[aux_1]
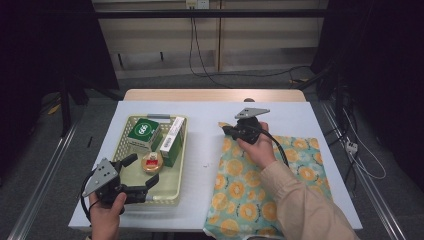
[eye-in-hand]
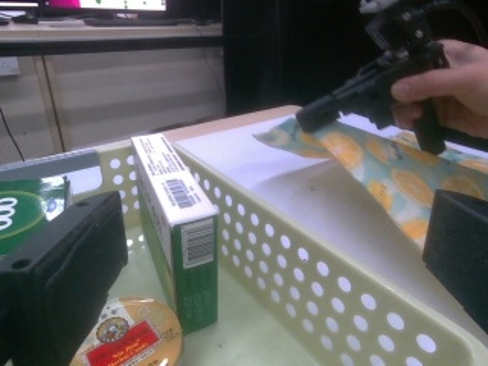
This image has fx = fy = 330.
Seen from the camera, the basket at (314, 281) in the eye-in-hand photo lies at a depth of 19.6 cm.
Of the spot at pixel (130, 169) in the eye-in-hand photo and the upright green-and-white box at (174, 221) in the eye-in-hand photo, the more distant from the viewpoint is the spot at pixel (130, 169) in the eye-in-hand photo.
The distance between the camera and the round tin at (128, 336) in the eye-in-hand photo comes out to 19.3 cm.
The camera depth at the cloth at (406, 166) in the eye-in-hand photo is 34.7 cm.
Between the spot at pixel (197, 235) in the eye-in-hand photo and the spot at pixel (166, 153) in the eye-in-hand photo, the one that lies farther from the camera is the spot at pixel (166, 153) in the eye-in-hand photo.
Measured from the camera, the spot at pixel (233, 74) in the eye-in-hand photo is 165.8 cm away.
